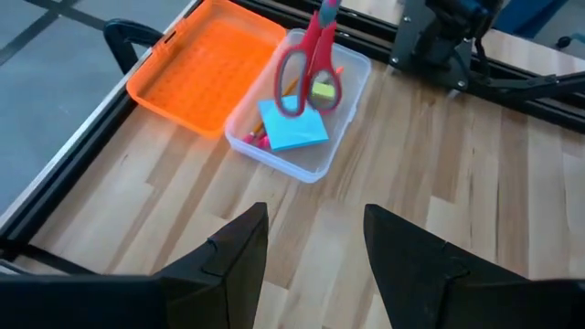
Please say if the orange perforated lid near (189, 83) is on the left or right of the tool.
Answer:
Confirmed: left.
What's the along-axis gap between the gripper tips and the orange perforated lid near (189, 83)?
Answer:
About 0.333 metres.
